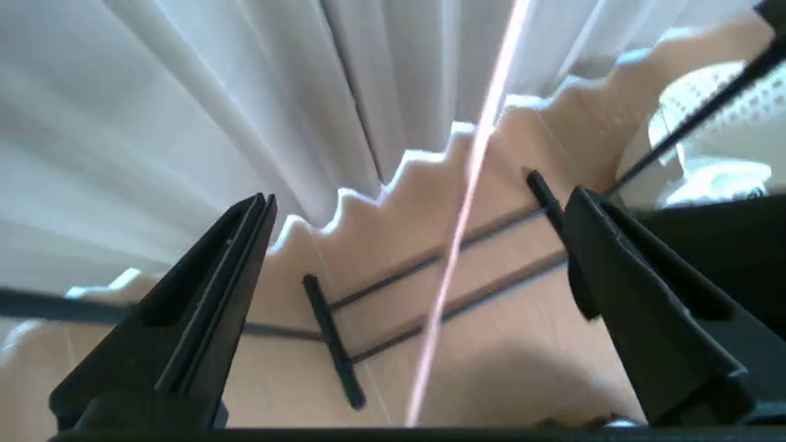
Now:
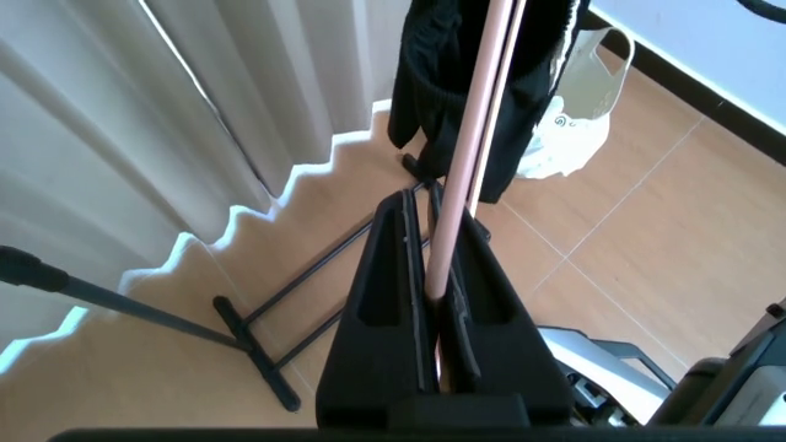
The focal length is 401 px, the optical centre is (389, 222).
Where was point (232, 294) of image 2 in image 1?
[323, 276]
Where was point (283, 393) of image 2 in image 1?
[351, 389]
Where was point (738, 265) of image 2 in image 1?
out of view
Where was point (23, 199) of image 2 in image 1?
[158, 171]
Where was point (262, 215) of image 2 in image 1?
[369, 200]
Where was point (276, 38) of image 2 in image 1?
[434, 33]
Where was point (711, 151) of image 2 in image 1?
out of view
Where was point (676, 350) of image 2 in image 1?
out of view
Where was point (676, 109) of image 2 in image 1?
out of view
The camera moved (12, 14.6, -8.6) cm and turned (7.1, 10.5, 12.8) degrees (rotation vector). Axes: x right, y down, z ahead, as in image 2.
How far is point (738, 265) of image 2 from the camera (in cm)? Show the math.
In image 1: out of view, so can't triangulate
Estimated depth ≈ 119.2 cm
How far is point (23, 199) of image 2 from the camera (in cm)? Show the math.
In image 1: (158, 171)
Lens distortion: small
Corrected for the turn = (158, 171) rotated by (-7.1, -10.5, -12.8) degrees = (47, 286)
Parallax in y = 286 − 199 = 87 px
Pixels from centre = 286 − 222 = 64 px
Depth = (focal length × move down − pixels from centre × move ahead) / parallax = (401 × 14.6 − 64 × (-8.6)) / 87 = (5854.6 − (-550.4)) / 87 = 6405 / 87 = 73.6 cm
